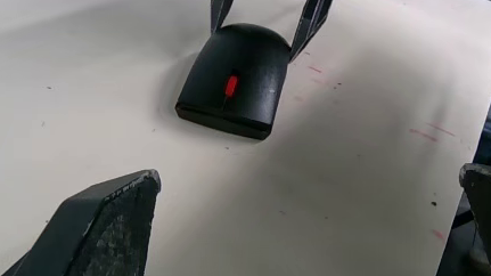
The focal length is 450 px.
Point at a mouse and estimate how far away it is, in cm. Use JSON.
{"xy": [235, 83], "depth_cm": 27.3}
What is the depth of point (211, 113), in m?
0.26
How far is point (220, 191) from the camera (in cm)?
22.1
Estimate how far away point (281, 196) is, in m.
0.23
